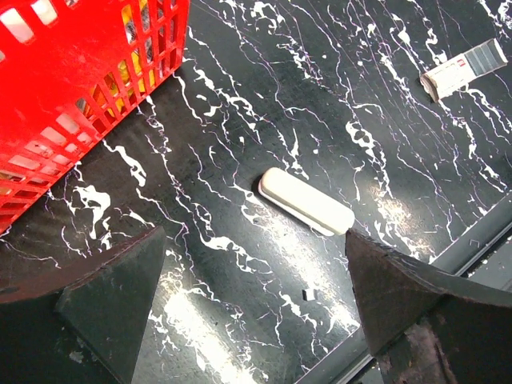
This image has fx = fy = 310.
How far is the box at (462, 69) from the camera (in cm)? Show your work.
Physical size ≈ 4.0 cm
Opposite edges: (455, 56), (470, 81)
Size in pixels = sqrt((470 - 455)^2 + (81 - 56)^2) = 29 px
Depth = focal length * physical size / size in pixels = 310 * 4.0 / 29 = 42.8 cm
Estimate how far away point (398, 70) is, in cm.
41.1
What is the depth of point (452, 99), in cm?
41.9
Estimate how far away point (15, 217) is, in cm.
30.0
